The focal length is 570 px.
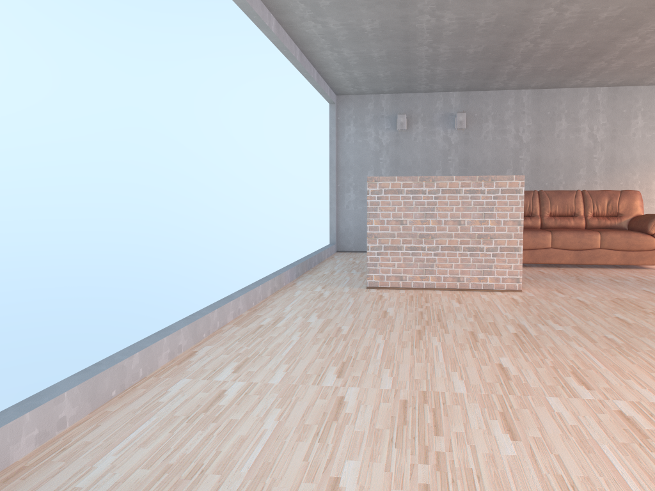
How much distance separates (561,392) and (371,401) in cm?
85

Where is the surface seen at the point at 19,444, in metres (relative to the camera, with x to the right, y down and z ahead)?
(-1.01, 0.65, 1.86)

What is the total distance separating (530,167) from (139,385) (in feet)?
24.1

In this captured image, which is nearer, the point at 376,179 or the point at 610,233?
the point at 376,179

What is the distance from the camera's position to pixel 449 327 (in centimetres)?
377

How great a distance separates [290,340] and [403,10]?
123 inches

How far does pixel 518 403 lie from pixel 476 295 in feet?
8.90

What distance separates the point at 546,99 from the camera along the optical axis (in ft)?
27.6

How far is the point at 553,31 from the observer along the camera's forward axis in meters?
5.50

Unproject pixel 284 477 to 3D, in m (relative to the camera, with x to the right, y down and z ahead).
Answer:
(-0.13, 0.71, 1.73)

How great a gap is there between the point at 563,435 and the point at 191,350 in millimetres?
1990

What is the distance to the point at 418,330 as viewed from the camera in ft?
12.0

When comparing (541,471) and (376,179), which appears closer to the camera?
(541,471)

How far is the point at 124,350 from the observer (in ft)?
8.79

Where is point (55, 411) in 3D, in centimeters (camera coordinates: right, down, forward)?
(-98, 60, 205)

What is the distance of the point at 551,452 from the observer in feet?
6.24

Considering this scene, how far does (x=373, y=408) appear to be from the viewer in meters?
2.30

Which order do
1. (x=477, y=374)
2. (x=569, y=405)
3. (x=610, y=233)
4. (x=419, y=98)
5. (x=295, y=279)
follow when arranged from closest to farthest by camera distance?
1. (x=569, y=405)
2. (x=477, y=374)
3. (x=295, y=279)
4. (x=610, y=233)
5. (x=419, y=98)

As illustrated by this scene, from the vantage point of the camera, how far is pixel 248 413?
88.6 inches

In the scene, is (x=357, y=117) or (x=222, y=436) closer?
(x=222, y=436)

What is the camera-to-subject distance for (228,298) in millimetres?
4092

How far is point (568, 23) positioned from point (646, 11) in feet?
2.08

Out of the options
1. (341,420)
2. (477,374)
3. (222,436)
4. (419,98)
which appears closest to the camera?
(222,436)
